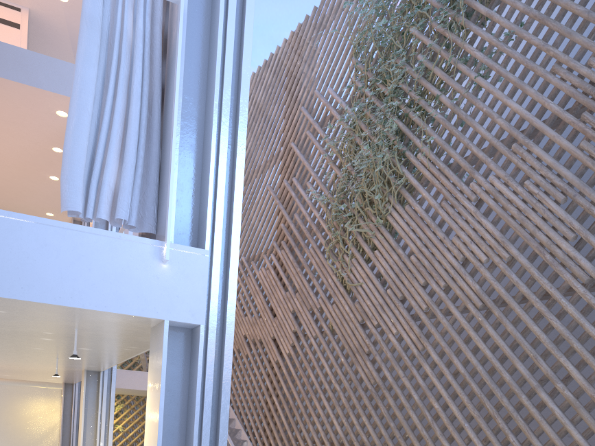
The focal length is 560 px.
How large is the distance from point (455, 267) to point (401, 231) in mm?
515

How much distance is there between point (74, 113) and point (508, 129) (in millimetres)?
2188

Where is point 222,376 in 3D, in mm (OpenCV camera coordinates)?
(-170, 326, 1243)

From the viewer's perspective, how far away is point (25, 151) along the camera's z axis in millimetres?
3803

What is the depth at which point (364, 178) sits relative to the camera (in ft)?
12.4

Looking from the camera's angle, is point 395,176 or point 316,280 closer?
point 395,176

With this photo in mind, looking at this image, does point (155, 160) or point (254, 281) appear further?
point (254, 281)

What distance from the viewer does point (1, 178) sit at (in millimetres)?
4202

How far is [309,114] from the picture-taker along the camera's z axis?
186 inches

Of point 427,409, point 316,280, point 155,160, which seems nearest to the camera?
point 155,160

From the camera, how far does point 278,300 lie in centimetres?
450

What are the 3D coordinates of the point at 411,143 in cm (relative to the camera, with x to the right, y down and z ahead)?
(71, -45, 397)

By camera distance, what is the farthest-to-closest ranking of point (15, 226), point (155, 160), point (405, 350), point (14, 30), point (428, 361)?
point (428, 361)
point (14, 30)
point (405, 350)
point (155, 160)
point (15, 226)

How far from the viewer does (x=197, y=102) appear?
1472 mm

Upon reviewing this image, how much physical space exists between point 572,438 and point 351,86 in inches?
105

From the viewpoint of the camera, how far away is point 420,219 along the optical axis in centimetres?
335

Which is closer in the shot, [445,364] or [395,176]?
[445,364]

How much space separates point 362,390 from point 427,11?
2.16m

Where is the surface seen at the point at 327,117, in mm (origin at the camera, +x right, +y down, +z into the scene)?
(214, -705, 4705)

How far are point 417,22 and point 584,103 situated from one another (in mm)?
1497

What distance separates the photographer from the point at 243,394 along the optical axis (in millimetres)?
4715

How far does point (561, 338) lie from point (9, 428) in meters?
5.64

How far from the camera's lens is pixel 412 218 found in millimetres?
3408
